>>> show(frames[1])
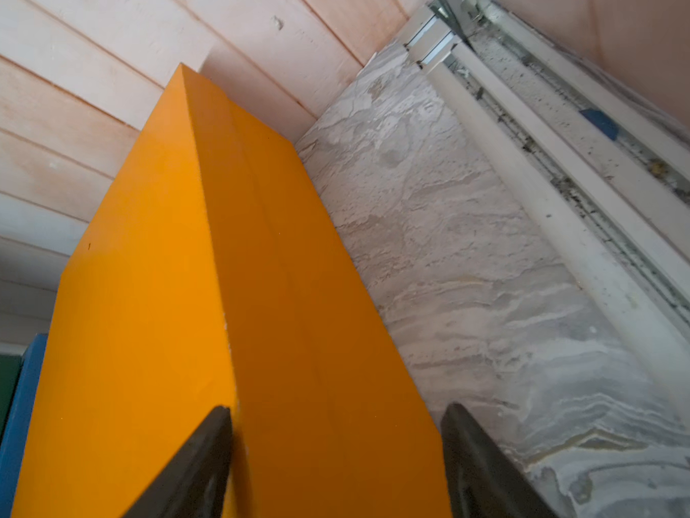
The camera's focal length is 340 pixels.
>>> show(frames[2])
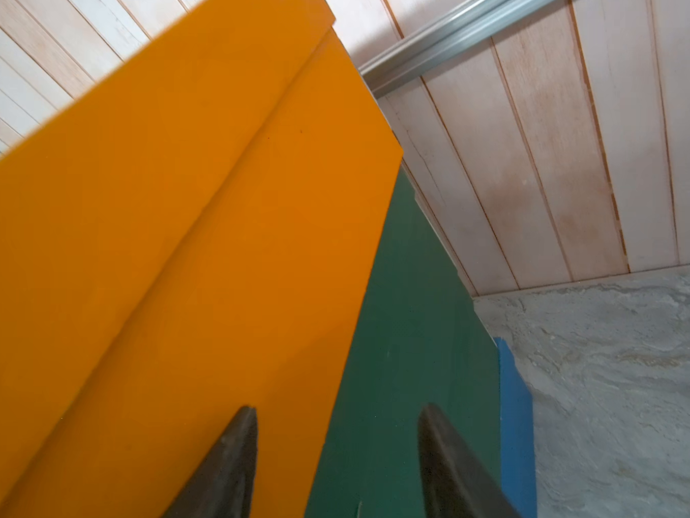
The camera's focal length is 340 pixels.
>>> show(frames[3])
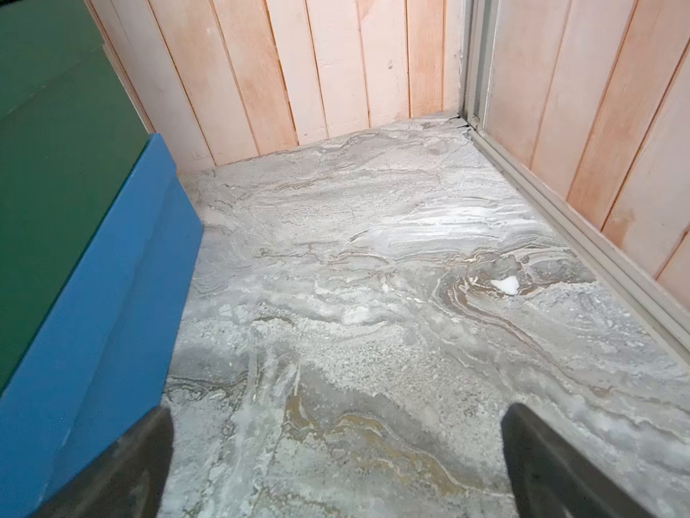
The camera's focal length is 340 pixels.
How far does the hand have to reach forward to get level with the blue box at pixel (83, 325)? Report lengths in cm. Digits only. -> 10.0
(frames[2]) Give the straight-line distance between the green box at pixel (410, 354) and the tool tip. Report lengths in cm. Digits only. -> 12.0
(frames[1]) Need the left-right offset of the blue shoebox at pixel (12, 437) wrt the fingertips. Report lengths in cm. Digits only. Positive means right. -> -29.6
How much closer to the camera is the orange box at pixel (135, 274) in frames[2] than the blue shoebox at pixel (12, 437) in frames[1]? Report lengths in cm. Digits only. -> 22.5
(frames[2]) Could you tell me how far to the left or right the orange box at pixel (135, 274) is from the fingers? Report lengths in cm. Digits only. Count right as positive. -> -4.8
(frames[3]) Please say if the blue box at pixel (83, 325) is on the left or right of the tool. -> left
